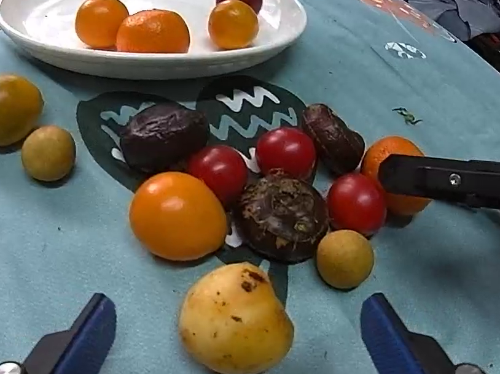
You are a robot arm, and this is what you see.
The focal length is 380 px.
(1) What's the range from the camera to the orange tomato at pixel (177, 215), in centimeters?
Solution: 13.9 cm.
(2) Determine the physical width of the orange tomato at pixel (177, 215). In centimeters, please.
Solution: 3.4 cm.
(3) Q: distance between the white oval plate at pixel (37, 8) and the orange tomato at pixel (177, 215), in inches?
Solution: 10.2 in.
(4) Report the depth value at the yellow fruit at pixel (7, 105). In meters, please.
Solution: 0.160 m.
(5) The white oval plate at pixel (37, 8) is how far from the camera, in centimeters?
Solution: 26.5 cm.
